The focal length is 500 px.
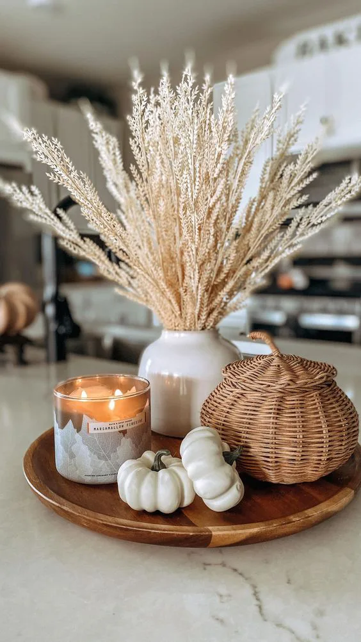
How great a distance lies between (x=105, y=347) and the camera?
1.99 m

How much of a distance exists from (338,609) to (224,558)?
0.33 ft

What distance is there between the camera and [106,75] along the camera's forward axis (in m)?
3.62

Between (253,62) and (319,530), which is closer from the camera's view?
(319,530)

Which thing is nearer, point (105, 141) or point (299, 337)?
point (105, 141)

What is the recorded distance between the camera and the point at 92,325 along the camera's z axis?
262 centimetres

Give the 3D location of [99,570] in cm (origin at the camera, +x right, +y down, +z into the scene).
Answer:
(-7, 21, 41)

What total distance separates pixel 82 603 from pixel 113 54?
3.47 m

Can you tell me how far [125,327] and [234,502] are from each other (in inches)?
69.6

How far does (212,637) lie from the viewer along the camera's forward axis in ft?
1.12

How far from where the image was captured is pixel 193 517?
0.45 m

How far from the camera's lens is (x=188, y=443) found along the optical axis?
46cm

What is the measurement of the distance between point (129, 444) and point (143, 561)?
0.12m

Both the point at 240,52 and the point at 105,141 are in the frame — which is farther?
the point at 240,52

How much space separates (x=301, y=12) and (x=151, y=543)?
2.96m

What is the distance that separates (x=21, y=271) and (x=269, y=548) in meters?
2.96

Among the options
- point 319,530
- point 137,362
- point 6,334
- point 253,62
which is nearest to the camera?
point 319,530

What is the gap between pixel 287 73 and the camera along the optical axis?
220 cm

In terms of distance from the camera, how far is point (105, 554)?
434 millimetres

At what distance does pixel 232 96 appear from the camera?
50 cm

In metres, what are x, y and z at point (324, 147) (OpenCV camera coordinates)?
(0.72, -0.86, 2.47)

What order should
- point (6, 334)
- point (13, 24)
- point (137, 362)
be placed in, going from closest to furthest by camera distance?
point (6, 334) → point (137, 362) → point (13, 24)

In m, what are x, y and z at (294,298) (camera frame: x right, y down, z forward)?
(0.83, -0.17, 3.63)
